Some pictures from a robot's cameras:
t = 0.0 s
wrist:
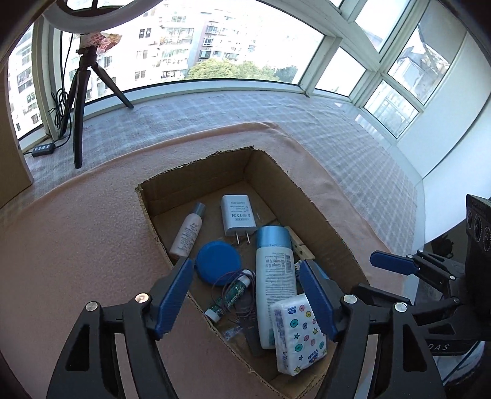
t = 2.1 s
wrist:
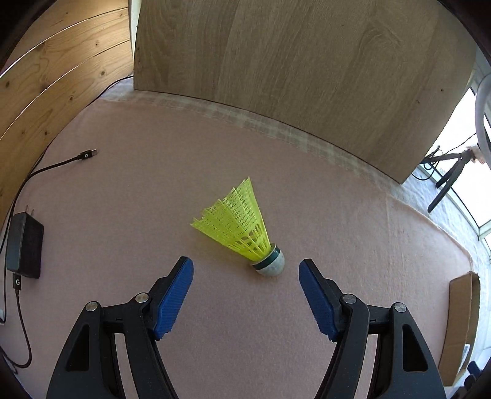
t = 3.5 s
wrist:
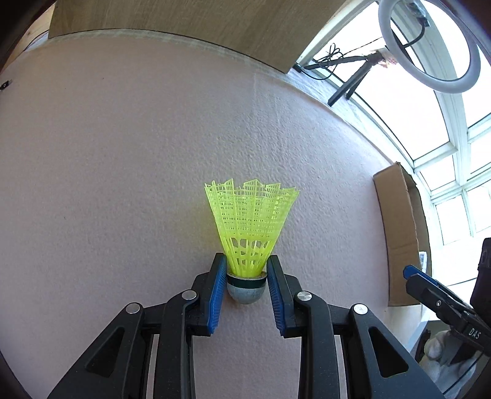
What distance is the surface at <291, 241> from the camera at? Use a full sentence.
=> The surface at <291, 241> is at a depth of 0.168 m.
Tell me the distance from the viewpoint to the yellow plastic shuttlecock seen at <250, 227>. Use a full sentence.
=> The yellow plastic shuttlecock seen at <250, 227> appears at a camera distance of 0.127 m.
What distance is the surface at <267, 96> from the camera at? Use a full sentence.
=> As far as I can tell, the surface at <267, 96> is 0.230 m from the camera.
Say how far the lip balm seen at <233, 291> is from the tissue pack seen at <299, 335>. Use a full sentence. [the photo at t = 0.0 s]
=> The vector from the lip balm seen at <233, 291> to the tissue pack seen at <299, 335> has a length of 0.080 m.
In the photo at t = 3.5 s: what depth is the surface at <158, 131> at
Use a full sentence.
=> From the lens, the surface at <158, 131> is about 0.141 m away.
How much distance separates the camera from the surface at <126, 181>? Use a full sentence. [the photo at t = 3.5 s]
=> The surface at <126, 181> sits 0.117 m from the camera.
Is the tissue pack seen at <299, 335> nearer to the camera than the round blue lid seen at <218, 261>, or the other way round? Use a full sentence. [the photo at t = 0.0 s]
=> Of the two, the round blue lid seen at <218, 261> and the tissue pack seen at <299, 335>, the one nearest the camera is the tissue pack.
